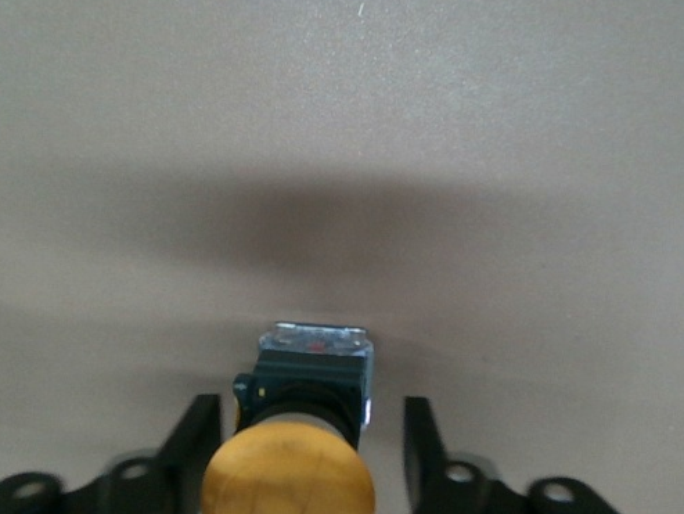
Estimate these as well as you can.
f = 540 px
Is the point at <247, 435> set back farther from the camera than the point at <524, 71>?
no
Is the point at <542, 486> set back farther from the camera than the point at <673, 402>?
no
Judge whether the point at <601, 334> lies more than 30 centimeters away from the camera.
no
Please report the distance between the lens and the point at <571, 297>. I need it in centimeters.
18.5 centimeters
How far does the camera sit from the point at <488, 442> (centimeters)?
19.9 centimeters
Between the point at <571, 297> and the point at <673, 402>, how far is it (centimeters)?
5.6 centimeters
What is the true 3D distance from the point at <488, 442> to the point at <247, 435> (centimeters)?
11.2 centimeters
